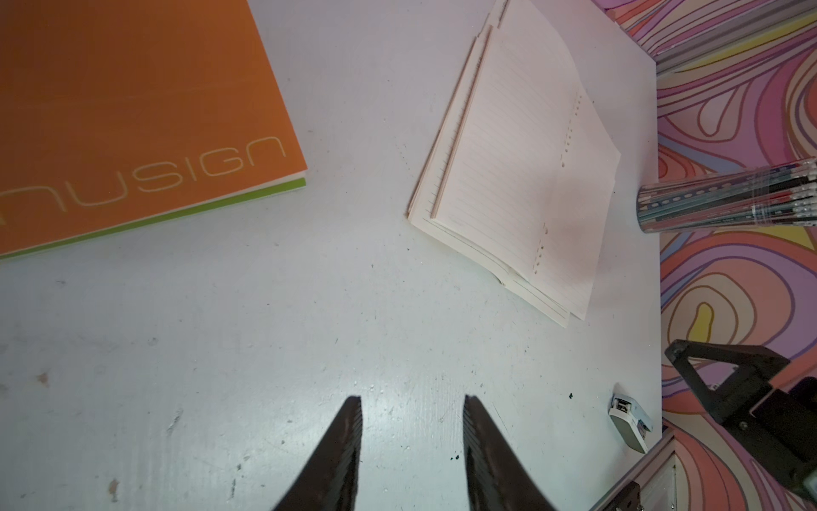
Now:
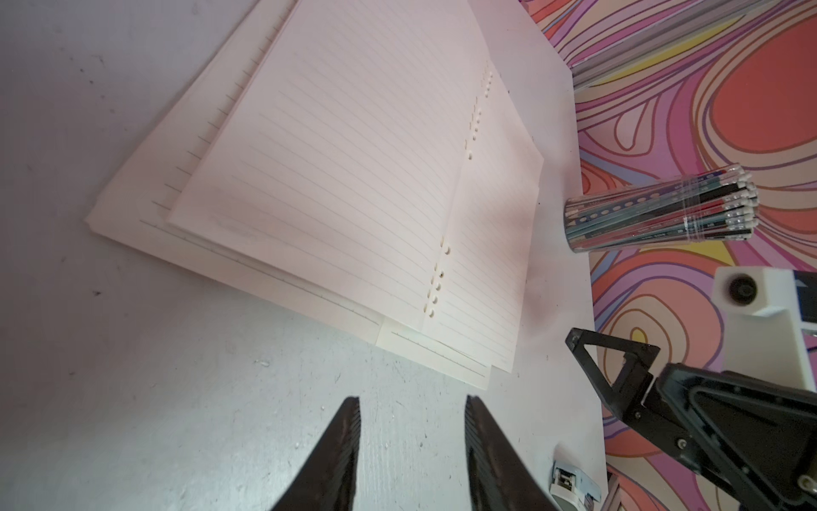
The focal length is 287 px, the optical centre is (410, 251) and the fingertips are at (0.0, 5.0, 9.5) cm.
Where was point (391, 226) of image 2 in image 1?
[517, 216]
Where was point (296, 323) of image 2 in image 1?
[472, 270]
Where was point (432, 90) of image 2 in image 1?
[541, 124]
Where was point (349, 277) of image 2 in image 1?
[498, 245]
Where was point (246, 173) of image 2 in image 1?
[457, 193]
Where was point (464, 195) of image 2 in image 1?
[558, 193]
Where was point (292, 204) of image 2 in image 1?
[475, 207]
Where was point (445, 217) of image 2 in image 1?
[546, 209]
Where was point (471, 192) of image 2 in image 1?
[563, 190]
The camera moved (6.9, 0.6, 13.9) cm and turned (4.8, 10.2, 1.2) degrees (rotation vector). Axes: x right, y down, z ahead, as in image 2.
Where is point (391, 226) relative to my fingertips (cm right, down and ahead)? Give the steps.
In image 1: (517, 216)
Lens distortion: small
With the camera's turn undone = (517, 216) rotated by (-4.8, -10.2, -1.2) degrees = (461, 240)
Disparity in x = 461 - 391 = 70 px
Pixels from centre = 461 - 410 = 51 px
Depth = (focal length * move right - pixels from centre * move ahead) / disparity = (287 * 6.9 - 51 * 13.9) / 70 = (1980.3 - 708.9) / 70 = 1271.4 / 70 = 18.2 cm
Right of the camera = (x - centre x) * depth / focal length = (391 - 410) * 18.2 / 287 = -1.2 cm
Down from the camera = (y - centre y) * depth / focal length = (226 - 251) * 18.2 / 287 = -1.6 cm
From the fingertips = (right, down, depth) - fingertips = (-1.2, -1.6, 18.2) - (0.0, 5.0, 9.5) = (-1.2, -6.6, 8.7) cm
Between the fingers? no
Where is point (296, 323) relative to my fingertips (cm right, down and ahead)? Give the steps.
In image 1: (472, 270)
Lens distortion: small
With the camera's turn undone = (472, 270) rotated by (-4.8, -10.2, -1.2) degrees = (421, 293)
Disparity in x = 421 - 296 = 125 px
Pixels from centre = 421 - 410 = 11 px
Depth = (focal length * move right - pixels from centre * move ahead) / disparity = (287 * 6.9 - 11 * 13.9) / 125 = (1980.3 - 152.9) / 125 = 1827.4 / 125 = 14.6 cm
Right of the camera ≈ -5.8 cm
Down from the camera ≈ 3.4 cm
From the fingertips = (right, down, depth) - fingertips = (-5.8, 3.4, 14.6) - (0.0, 5.0, 9.5) = (-5.8, -1.6, 5.1) cm
Between the fingers? no
